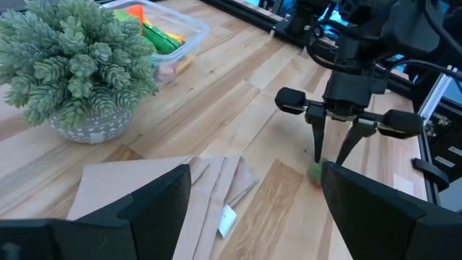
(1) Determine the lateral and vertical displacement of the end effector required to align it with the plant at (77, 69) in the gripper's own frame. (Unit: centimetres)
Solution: Move the gripper 14.2 cm to the left and 3.8 cm up.
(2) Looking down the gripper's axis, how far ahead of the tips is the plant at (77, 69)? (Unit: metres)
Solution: The plant at (77, 69) is 0.105 m ahead.
